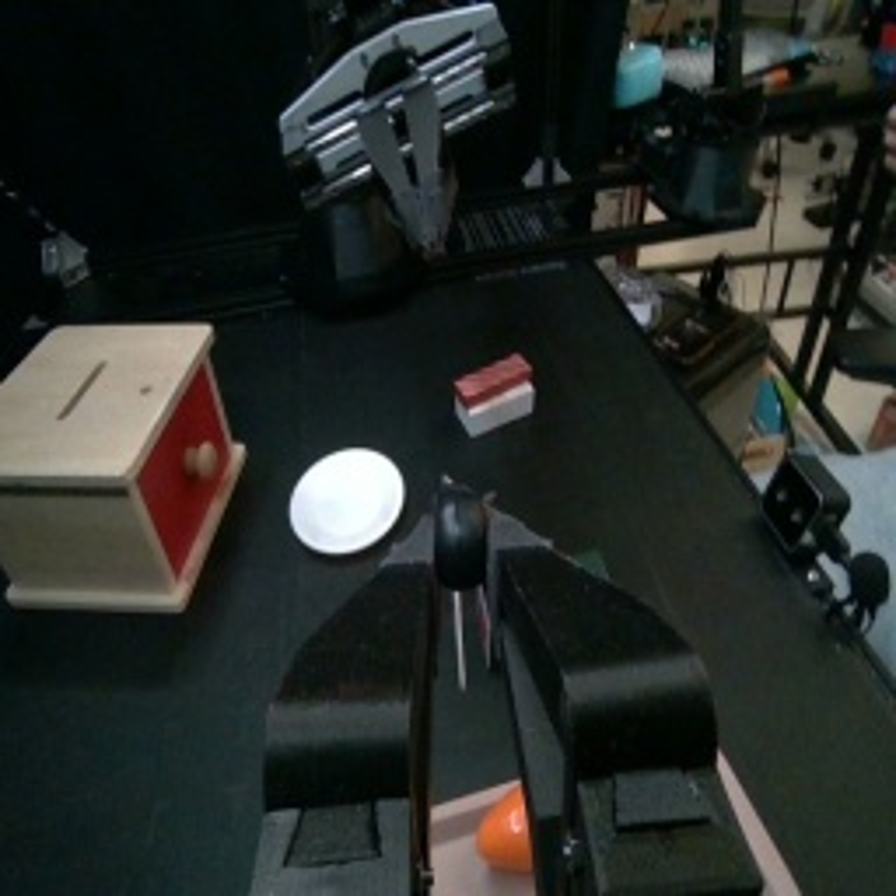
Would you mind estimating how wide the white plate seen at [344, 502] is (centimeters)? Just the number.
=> 9.8
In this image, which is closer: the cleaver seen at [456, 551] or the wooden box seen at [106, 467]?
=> cleaver
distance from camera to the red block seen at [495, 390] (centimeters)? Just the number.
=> 52.5
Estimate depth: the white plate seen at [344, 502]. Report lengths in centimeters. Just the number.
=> 47.5
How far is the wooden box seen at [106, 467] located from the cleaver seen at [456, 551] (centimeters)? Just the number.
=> 31.8
